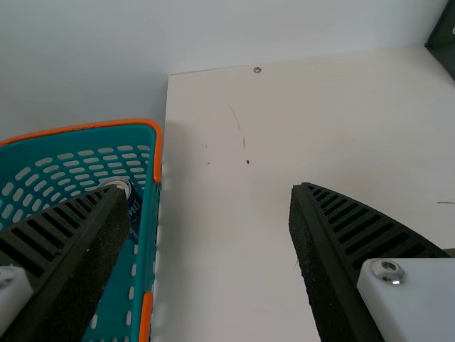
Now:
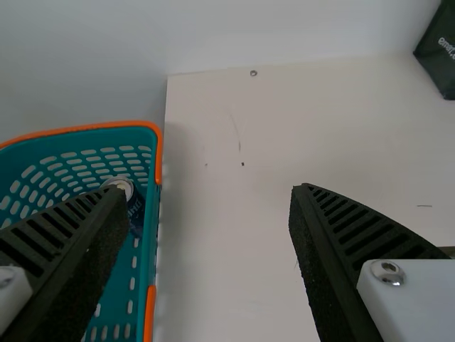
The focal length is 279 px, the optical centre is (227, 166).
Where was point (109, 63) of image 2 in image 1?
[108, 62]
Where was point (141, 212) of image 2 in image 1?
[139, 215]
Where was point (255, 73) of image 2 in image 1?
[259, 69]
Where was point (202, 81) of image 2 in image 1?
[204, 79]
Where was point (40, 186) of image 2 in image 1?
[36, 189]
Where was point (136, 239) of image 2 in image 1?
[136, 245]
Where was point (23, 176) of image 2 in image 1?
[17, 178]
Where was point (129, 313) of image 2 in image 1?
[128, 325]
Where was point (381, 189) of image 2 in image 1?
[397, 186]
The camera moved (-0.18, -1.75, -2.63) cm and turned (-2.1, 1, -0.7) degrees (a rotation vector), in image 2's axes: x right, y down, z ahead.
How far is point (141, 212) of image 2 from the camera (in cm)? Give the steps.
In image 1: (139, 215)
Lens distortion: small
Without the rotation = (139, 215) rotated by (2.1, -1, 0.7) degrees = (134, 204)
Parallax in y = 204 - 212 = -8 px, too small to triangulate
Estimated depth ≈ 44.0 cm
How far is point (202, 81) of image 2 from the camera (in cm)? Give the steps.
In image 1: (204, 79)
Lens distortion: small
Without the rotation = (204, 79) rotated by (2.1, -1, 0.7) degrees = (200, 67)
Parallax in y = 67 - 81 = -14 px
Pixels from centre = 67 - 166 = -99 px
Depth = (focal length * move down - pixels from centre * move ahead) / parallax = (279 * (-1.75) - (-99) * (-2.63)) / (-14) = (-488.25 - 260.37) / (-14) = -748.62 / (-14) = 53.5 cm
